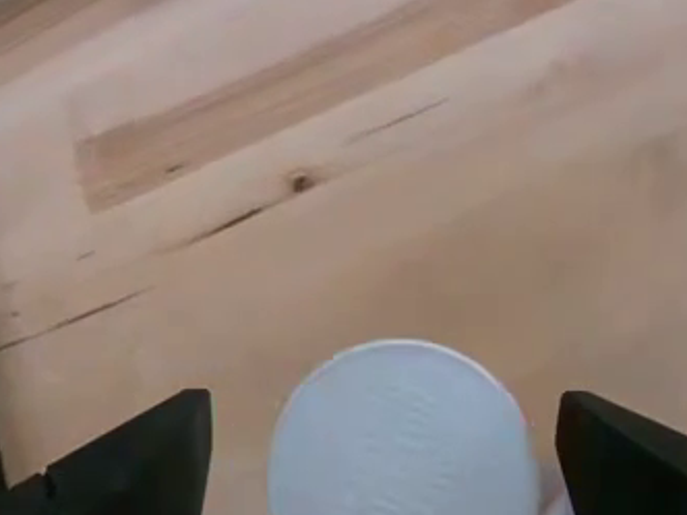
**Guess how far pixel [330, 323] is from the lens.**
190 millimeters

**depth from camera for pixel [36, 453]**
204 millimeters

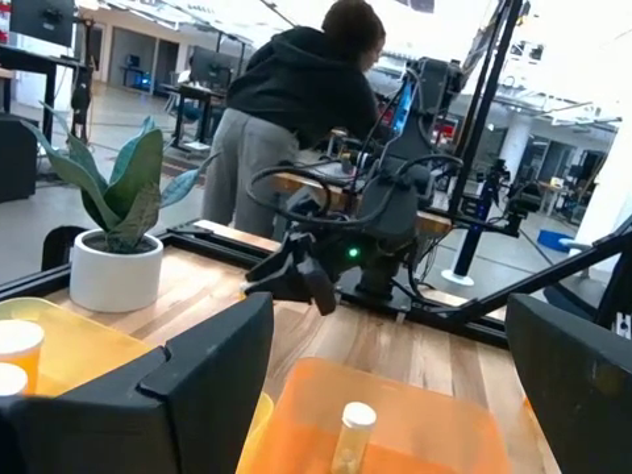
**Guess how far pixel [48, 204] is from the lens.**
3426 millimeters

**depth from camera for pixel [173, 40]**
5477 millimeters

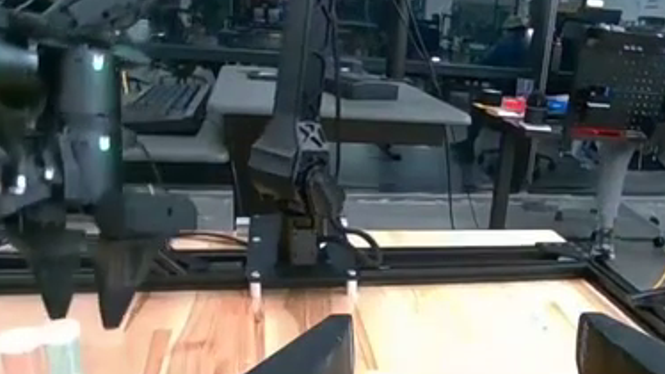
**Guess how far pixel [447, 209] is from the lens.**
3580 millimeters

**depth from camera for pixel [0, 98]**
388 millimeters

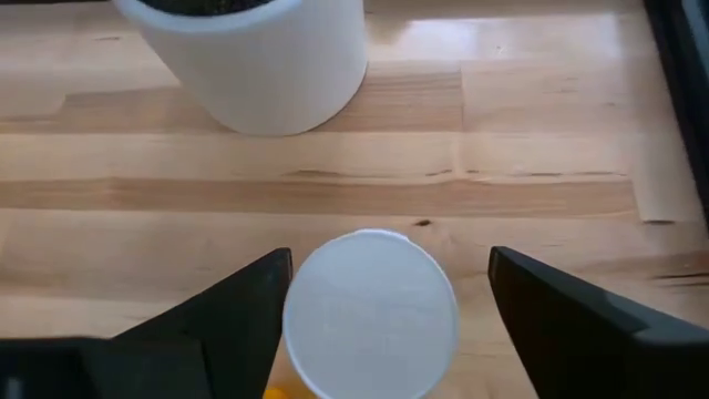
**Guess how far pixel [442, 262] is from the lens.**
158 millimeters

**depth from camera for pixel [424, 356]**
100 millimeters

